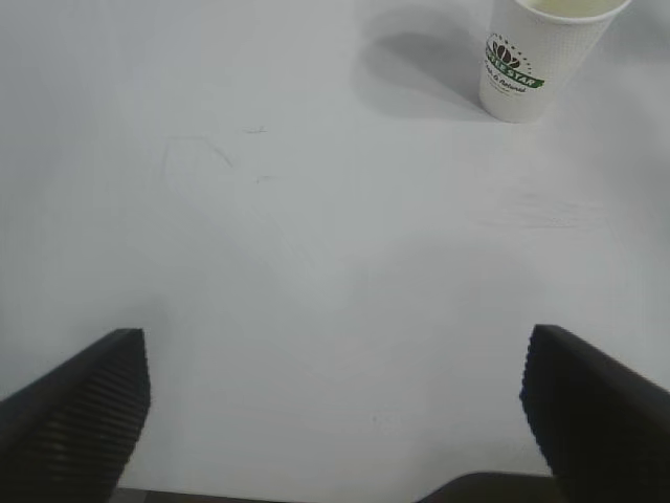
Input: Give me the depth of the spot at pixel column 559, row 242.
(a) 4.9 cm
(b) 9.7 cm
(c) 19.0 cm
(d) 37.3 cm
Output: d
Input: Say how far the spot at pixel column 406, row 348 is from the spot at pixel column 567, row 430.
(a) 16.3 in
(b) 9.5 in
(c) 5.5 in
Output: b
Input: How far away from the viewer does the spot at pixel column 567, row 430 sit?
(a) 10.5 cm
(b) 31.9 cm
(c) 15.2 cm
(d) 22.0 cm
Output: a
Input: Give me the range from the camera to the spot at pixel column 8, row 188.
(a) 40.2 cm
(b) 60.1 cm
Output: a
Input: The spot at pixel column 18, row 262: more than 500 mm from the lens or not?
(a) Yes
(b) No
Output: b
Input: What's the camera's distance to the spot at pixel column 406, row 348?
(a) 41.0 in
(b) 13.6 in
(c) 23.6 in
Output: b
